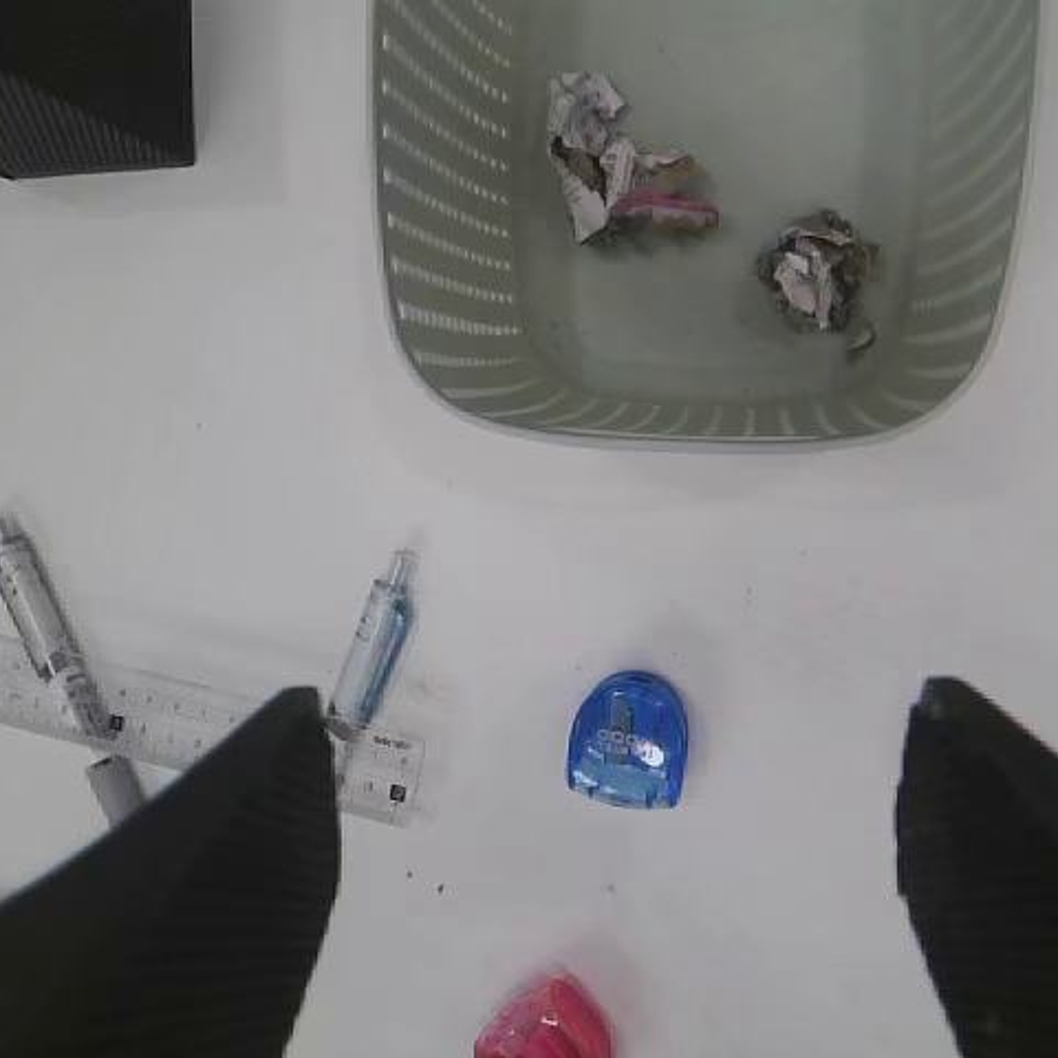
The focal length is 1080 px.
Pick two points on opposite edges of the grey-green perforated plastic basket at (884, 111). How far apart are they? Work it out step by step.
Actual size: about 15.3 cm
Edges: (380, 222), (1015, 222)
Size in pixels = 1015 - 380 = 635 px
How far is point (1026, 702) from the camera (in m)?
0.332
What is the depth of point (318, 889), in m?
0.112
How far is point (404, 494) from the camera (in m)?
0.363
